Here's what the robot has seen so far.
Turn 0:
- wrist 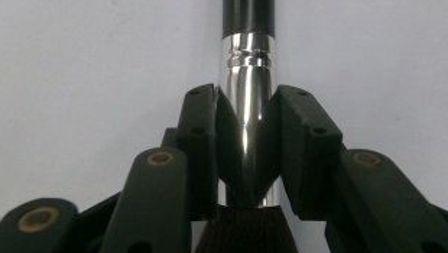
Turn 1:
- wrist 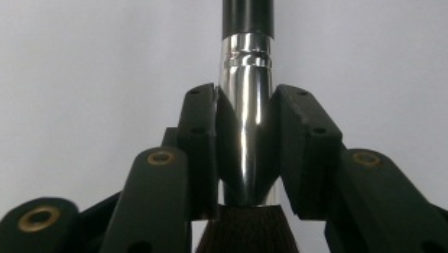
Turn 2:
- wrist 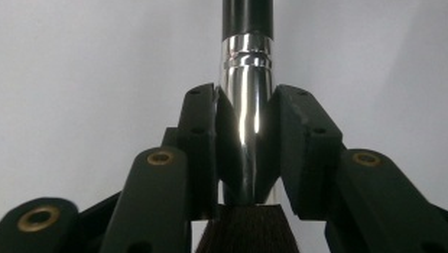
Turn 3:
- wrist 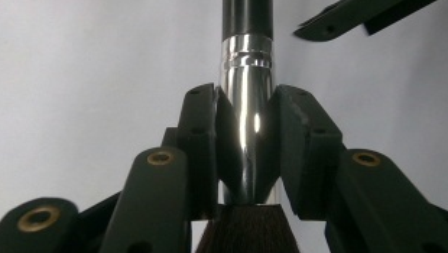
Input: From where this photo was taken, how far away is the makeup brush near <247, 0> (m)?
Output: 0.092m.
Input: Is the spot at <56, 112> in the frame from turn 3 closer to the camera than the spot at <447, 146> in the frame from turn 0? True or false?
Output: False.
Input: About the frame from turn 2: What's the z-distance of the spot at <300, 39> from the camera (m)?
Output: 0.185m.
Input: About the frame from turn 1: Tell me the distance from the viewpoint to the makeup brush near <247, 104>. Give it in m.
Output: 0.086m.
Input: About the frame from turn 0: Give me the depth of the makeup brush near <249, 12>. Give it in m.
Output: 0.092m.
